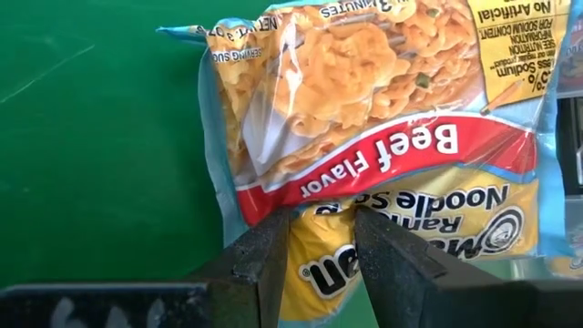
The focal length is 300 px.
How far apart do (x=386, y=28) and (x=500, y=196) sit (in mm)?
68

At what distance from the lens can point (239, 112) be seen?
9.4 centimetres

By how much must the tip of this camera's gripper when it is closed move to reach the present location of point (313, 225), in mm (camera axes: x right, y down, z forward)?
(-4, 0, -15)

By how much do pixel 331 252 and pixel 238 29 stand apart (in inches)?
3.03

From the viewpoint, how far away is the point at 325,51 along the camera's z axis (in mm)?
89

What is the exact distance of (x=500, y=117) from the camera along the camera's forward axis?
0.098 meters

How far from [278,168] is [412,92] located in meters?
0.049

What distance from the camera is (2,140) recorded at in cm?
8.4

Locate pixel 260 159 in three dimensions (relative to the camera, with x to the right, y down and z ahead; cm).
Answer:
(-1.0, -0.2, 9.2)

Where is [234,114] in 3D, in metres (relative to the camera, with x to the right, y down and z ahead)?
(-0.019, -0.017, 0.094)

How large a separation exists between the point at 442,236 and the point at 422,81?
52mm

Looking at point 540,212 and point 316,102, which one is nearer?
point 316,102

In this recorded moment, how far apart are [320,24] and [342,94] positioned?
0.073ft

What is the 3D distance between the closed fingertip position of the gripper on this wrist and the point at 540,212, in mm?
83

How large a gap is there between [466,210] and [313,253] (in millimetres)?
53

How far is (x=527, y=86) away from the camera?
99 millimetres

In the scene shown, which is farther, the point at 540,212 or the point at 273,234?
the point at 540,212

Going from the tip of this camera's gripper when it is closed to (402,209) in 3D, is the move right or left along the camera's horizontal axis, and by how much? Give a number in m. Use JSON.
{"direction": "right", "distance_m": 0.025}

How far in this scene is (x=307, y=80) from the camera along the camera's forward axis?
0.089 m

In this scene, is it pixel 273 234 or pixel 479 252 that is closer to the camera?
pixel 273 234

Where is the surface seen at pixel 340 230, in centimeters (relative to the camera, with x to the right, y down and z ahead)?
(1.5, 2.1, 9.6)

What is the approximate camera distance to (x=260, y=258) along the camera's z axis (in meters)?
0.067

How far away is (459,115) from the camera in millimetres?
96

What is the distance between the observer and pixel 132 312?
3.6 cm
